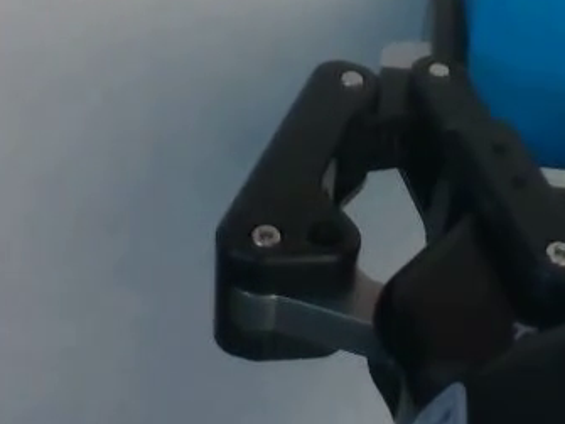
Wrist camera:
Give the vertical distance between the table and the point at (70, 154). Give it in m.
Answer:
0.000 m
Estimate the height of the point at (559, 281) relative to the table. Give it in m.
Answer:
0.169 m
